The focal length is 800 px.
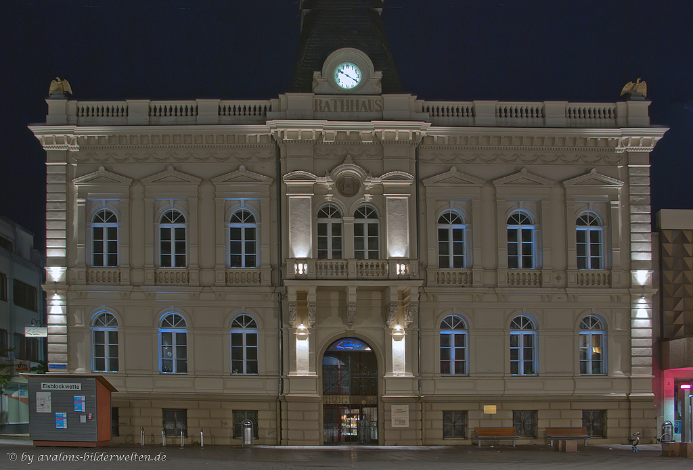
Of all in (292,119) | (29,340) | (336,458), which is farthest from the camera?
(29,340)

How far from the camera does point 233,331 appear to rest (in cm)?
3394

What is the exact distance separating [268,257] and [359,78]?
8.61 metres

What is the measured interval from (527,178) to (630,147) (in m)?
4.85

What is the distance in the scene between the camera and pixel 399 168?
1341 inches

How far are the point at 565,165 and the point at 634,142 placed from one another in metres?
3.22

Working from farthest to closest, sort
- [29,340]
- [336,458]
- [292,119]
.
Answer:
[29,340]
[292,119]
[336,458]

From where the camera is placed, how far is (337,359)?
112 feet

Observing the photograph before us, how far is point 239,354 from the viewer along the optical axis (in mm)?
34031

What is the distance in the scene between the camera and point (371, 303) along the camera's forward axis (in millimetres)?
33844

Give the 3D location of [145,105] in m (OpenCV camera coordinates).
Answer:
(-8.74, -5.61, 34.59)

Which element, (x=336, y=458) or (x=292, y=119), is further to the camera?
(x=292, y=119)

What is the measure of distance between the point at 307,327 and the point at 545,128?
13.4m

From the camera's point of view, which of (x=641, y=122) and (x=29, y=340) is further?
(x=29, y=340)

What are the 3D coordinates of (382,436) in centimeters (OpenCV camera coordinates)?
(150, 837, 3306)

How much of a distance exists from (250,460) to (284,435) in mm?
5805

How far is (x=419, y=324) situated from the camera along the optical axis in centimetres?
3384

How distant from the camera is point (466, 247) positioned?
3484cm

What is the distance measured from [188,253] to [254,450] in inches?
345

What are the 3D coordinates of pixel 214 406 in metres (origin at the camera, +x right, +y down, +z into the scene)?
(-5.51, 7.19, 33.34)

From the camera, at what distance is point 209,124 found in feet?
113

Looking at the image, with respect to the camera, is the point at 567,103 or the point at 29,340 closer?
the point at 567,103

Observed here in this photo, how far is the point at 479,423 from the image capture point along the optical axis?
33844mm
